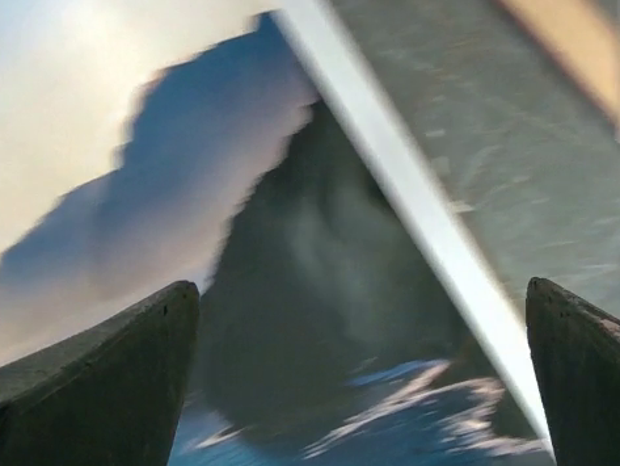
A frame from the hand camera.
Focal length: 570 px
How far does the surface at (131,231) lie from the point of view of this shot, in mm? It's 246 millimeters away.
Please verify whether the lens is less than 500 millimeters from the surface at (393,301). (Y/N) Y
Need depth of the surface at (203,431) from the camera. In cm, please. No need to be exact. Its depth is about 28 centimeters.
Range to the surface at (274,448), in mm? Estimated at 275 millimeters.
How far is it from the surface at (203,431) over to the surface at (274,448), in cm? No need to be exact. It comes to 4 centimeters.
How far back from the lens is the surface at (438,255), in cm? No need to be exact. Somewhere near 22 centimeters.
